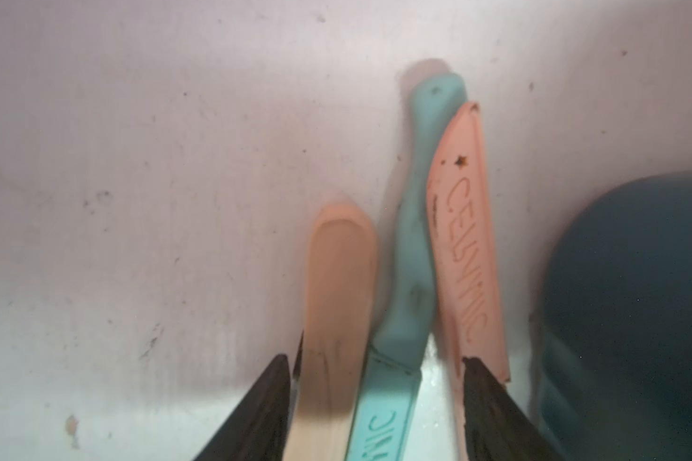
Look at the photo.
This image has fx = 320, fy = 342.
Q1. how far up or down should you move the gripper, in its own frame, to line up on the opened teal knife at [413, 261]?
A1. It's 0.027 meters up in the gripper's frame.

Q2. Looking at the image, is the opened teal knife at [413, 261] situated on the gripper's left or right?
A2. Looks like right.

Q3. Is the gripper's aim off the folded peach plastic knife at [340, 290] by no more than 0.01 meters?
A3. no

